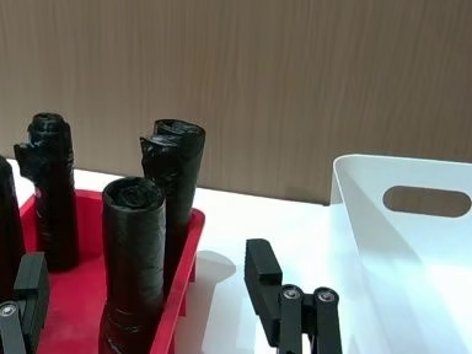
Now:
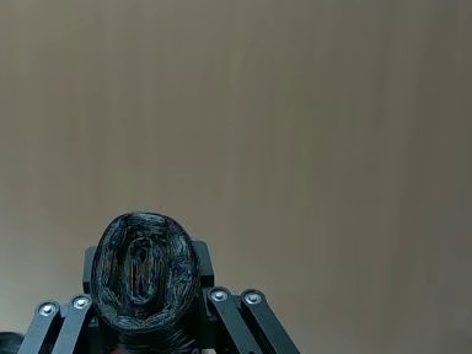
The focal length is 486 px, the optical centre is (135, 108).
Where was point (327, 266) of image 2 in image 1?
[431, 89]
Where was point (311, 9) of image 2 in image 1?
out of view
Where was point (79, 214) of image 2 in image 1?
[200, 56]
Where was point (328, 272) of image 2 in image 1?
[432, 94]
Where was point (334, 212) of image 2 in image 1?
[443, 36]
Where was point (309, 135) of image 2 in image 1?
out of view
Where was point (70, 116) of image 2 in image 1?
out of view
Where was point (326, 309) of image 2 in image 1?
[427, 130]
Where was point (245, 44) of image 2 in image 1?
out of view
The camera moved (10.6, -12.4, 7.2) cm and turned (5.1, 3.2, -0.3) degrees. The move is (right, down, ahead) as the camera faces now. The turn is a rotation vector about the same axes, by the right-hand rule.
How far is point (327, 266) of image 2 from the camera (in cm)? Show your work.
In image 1: (431, 89)
Lens distortion: small
Without the rotation = (431, 89) rotated by (-5.1, -3.2, 0.3) degrees = (395, 134)
Disparity in y = 134 - 266 = -132 px
Pixels from centre = 134 - 108 = 26 px
Depth = (focal length × move down - pixels from centre × move ahead) / disparity = (486 × (-12.4) - 26 × 7.2) / (-132) = (-6026.4 - 187.2) / (-132) = -6213.6 / (-132) = 47.1 cm
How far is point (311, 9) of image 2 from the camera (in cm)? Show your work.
In image 1: out of view, so can't triangulate
Estimated depth ≈ 40.5 cm
